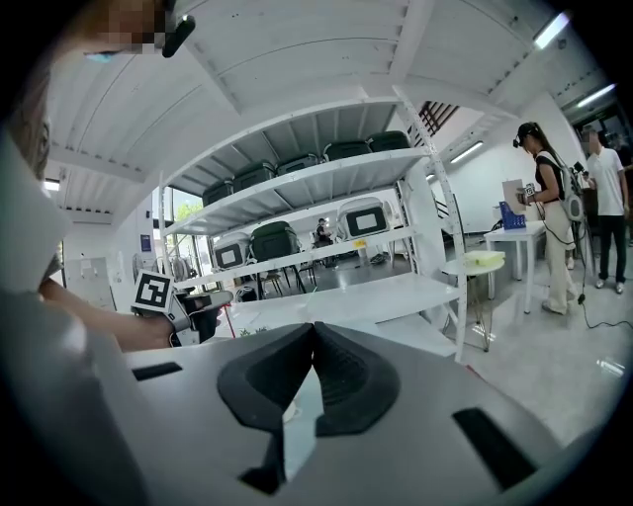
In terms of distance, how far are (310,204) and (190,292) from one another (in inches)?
190.84

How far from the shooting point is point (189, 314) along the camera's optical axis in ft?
0.711

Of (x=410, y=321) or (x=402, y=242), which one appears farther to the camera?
(x=402, y=242)

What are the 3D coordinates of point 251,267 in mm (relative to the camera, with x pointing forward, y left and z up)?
(777, 360, -94)

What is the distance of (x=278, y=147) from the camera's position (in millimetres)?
1033

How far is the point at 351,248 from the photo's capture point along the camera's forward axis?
2.380 feet

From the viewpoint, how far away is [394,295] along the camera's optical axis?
0.908m

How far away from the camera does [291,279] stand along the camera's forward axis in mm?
3708

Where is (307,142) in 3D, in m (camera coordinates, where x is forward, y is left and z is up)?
(1.063, 0.084, 0.877)

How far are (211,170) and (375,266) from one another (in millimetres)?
3521

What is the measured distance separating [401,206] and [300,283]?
5.556 feet

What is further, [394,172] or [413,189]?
[413,189]

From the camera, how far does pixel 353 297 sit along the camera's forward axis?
3.394 feet

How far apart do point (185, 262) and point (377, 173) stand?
539.5 cm

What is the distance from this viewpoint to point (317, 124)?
0.867 meters

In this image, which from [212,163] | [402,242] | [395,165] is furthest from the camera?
[402,242]

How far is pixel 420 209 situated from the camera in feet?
3.653

